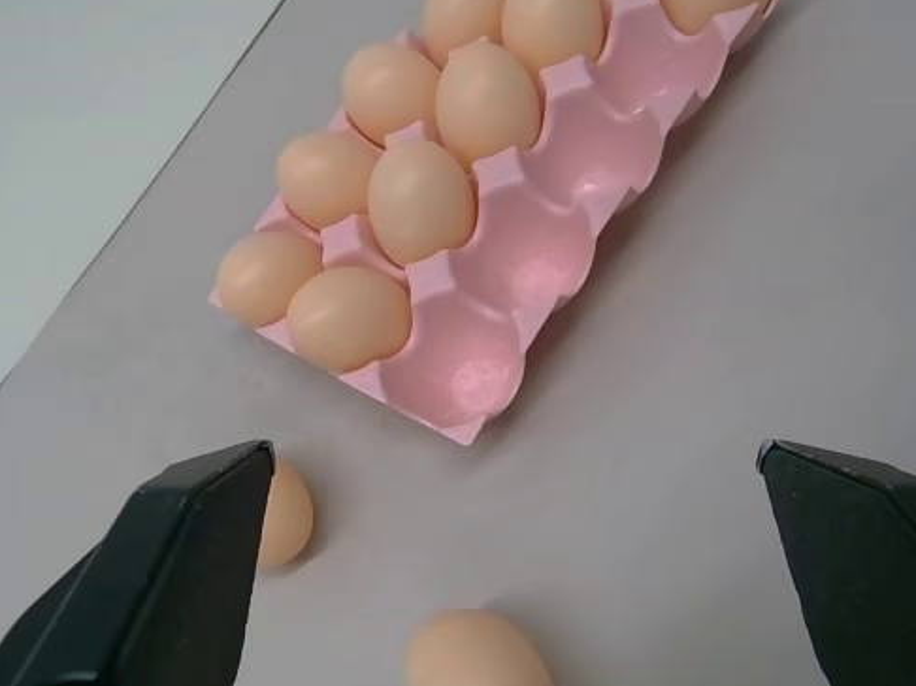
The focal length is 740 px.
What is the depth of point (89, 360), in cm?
35.1
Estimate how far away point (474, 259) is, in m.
0.269
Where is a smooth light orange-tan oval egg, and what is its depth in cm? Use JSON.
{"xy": [421, 193], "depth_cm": 26.4}
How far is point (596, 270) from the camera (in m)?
0.279
